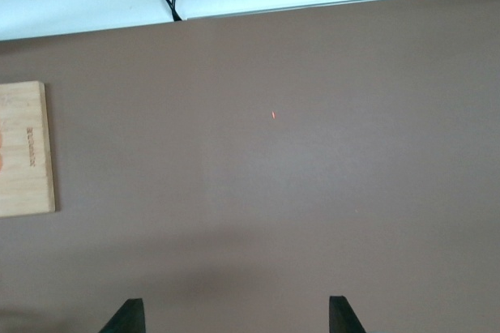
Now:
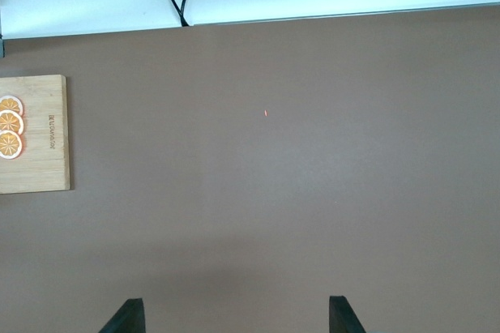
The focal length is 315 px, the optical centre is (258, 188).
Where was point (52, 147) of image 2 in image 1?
[32, 165]
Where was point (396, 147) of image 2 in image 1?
[421, 147]
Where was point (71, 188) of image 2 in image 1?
[57, 209]
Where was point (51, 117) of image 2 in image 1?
[29, 129]
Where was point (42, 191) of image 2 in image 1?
[23, 215]
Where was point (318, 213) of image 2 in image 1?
[337, 225]
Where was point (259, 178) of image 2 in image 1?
[269, 189]
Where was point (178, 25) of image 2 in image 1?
[170, 20]
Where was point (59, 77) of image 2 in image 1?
[36, 84]
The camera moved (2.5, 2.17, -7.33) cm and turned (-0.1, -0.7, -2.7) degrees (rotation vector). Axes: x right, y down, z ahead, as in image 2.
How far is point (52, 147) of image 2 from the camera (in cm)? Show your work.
Match in image 1: (32, 165)
Lens distortion: small
Without the rotation = (32, 165) rotated by (0.1, 0.7, 2.7) degrees = (39, 154)
Parallax in x = 39 - 52 = -13 px
Pixels from centre = 39 - 258 = -219 px
Depth = (focal length * move right - pixels from centre * move ahead) / parallax = (315 * 2.5 - (-219) * (-7.33)) / (-13) = (787.5 - 1605.27) / (-13) = -817.77 / (-13) = 62.9 cm
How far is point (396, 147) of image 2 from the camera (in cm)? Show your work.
Match in image 1: (421, 147)
Lens distortion: small
Without the rotation = (421, 147) rotated by (0.1, 0.7, 2.7) degrees = (428, 154)
Parallax in x = 428 - 396 = 32 px
Pixels from centre = 428 - 258 = 170 px
Depth = (focal length * move right - pixels from centre * move ahead) / parallax = (315 * 2.5 - 170 * (-7.33)) / 32 = (787.5 - (-1246.1)) / 32 = 2033.6 / 32 = 63.5 cm
